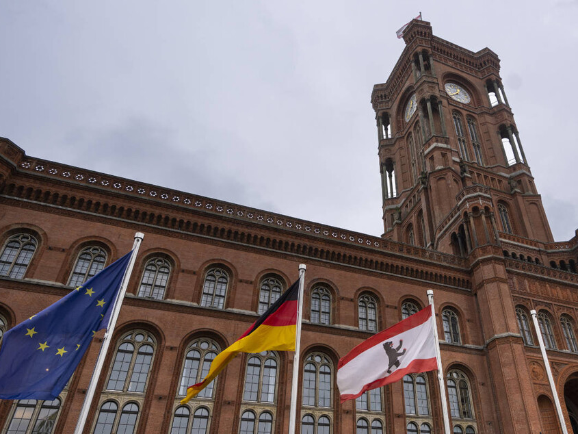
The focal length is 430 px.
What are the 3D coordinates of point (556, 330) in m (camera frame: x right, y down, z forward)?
(16.45, 7.01, 26.77)

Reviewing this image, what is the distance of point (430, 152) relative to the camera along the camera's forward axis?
41.4 m

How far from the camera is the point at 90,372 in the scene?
58.0 ft

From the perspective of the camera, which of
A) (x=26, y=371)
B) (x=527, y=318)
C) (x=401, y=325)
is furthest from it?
(x=527, y=318)

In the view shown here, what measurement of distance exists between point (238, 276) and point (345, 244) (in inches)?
268

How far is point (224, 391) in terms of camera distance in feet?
63.1

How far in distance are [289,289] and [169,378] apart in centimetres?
800

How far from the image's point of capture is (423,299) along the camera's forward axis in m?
25.8

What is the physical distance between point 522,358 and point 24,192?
26.8 metres

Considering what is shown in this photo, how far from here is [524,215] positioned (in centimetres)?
3894

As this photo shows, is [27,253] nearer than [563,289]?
Yes

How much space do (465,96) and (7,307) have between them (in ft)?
160

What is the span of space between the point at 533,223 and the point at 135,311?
34851 mm

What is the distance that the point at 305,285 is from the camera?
2324 centimetres

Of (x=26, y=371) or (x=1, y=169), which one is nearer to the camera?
(x=26, y=371)

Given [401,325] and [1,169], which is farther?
[1,169]

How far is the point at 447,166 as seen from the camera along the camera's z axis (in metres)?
39.9

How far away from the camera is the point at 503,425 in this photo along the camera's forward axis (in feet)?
73.1

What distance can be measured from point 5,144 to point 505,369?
90.8ft

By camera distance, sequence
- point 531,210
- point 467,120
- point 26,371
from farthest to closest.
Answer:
1. point 467,120
2. point 531,210
3. point 26,371

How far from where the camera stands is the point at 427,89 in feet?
152

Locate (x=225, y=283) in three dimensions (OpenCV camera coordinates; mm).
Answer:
(-3283, 3411, 22411)

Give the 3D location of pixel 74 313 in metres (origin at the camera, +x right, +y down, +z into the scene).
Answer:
(-5.93, 2.68, 12.01)
